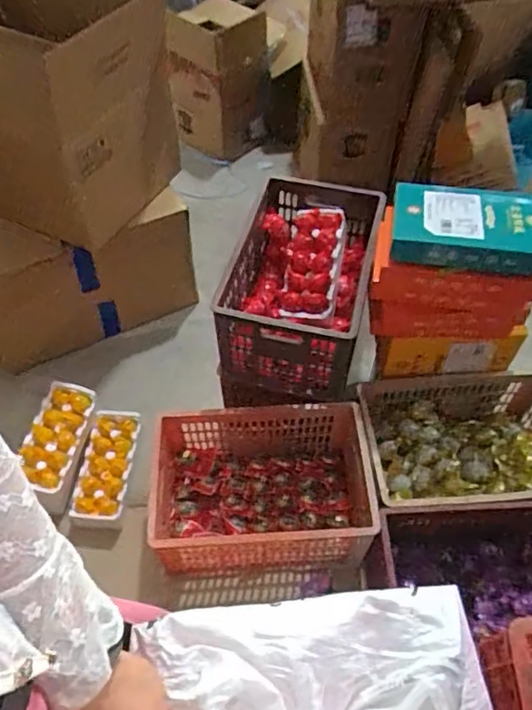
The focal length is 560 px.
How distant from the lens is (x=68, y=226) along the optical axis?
1.480 m

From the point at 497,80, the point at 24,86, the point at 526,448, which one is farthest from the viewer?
the point at 497,80

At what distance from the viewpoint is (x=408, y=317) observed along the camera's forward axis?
3.908ft

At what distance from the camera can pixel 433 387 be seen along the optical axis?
1349 millimetres

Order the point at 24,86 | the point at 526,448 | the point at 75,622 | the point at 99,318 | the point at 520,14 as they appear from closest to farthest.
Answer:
the point at 75,622, the point at 24,86, the point at 526,448, the point at 99,318, the point at 520,14

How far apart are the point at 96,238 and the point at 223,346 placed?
50.3 cm

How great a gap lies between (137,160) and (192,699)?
3.737 ft

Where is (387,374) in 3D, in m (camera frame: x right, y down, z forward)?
(0.292, 0.047, 1.346)

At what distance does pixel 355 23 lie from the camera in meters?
1.460

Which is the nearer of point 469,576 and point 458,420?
point 469,576

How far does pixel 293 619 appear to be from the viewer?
0.561m

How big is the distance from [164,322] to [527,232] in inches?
44.35

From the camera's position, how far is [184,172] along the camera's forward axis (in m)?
2.256

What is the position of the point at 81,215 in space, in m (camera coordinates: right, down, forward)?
(-0.478, -0.361, 1.446)

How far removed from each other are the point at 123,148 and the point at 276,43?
0.962 metres

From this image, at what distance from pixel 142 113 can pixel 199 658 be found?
3.543 feet

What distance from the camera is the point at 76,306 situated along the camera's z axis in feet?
5.555

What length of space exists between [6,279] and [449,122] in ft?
4.992

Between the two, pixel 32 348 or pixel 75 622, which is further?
pixel 32 348

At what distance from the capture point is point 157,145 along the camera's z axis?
130.9 centimetres

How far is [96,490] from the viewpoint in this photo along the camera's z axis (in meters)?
1.368

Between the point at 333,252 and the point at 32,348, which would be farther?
the point at 32,348

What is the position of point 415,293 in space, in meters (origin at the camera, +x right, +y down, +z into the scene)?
(0.303, -0.124, 1.134)
